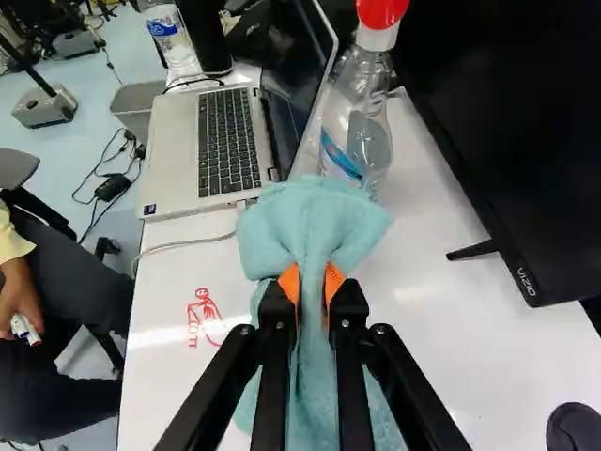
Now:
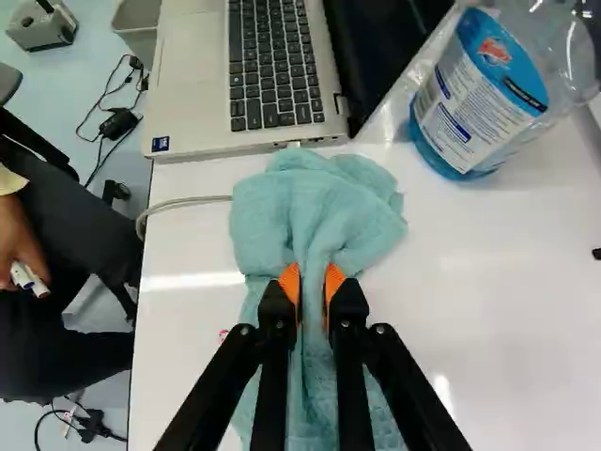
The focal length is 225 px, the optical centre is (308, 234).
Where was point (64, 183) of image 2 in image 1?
[64, 244]
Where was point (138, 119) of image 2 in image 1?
[131, 182]
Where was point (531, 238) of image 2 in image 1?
[402, 250]
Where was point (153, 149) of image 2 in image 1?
[144, 213]
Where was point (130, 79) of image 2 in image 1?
[124, 149]
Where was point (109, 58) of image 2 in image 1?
[105, 132]
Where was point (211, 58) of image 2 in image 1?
[186, 150]
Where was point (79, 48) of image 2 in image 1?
[78, 124]
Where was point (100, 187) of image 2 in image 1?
[94, 244]
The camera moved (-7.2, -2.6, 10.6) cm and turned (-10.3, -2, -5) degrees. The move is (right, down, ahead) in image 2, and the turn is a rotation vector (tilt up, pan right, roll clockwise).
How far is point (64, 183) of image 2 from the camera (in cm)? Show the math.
Match in image 1: (64, 244)
Lens distortion: too large to triangulate
Estimated depth: about 46.0 cm
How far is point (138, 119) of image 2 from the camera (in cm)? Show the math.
Match in image 1: (131, 182)
Lens distortion: small
Without the rotation = (131, 182) rotated by (10.3, 2, 5) degrees = (139, 123)
Disparity in y = 123 - 119 = 4 px, too small to triangulate
Estimated depth: about 121.3 cm
